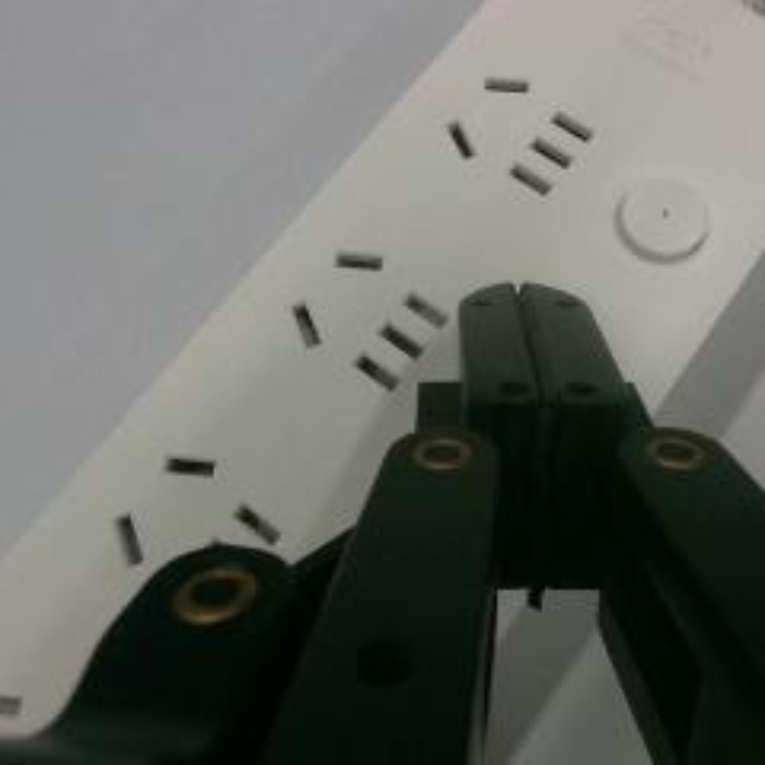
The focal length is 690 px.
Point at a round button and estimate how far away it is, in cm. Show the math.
Location: (661, 224)
Opposite edges: (616, 221), (709, 221)
Apparent size = 709 - 616 = 93 px
True size ≈ 1.5 cm
Distance = focal length · true size / apparent size = 690 · 1.5 / 93 = 11.1 cm
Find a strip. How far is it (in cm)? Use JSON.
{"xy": [435, 301], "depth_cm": 11.4}
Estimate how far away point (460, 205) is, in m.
0.118
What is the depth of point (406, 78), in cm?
16.2
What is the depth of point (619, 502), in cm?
7.4
